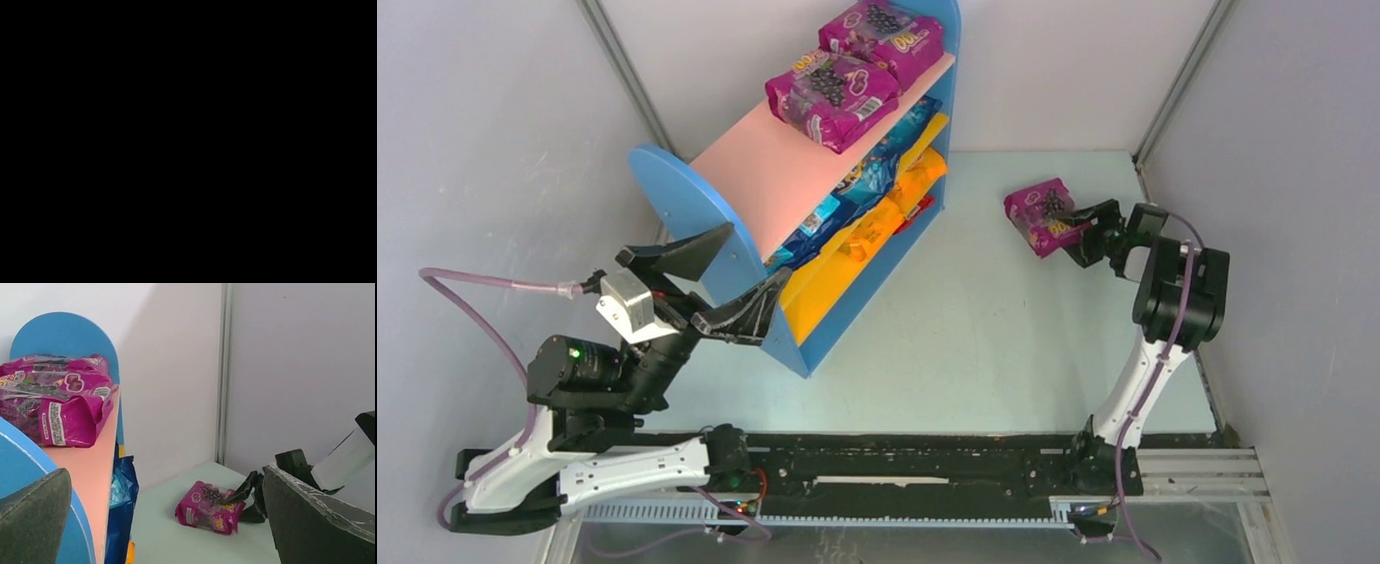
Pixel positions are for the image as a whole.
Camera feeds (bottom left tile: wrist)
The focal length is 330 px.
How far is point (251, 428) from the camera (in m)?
1.097
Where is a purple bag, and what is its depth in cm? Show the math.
Location: (210, 507)
Opposite edges: (180, 500), (239, 515)
Size in the image = √((239 − 180)² + (515 − 500)²) = 61 px
True size ≈ 16.2 cm
Distance = focal length × true size ÷ size in the image = 330 × 16.2 ÷ 61 = 87.6 cm
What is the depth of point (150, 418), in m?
0.975
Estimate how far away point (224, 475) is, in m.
1.120
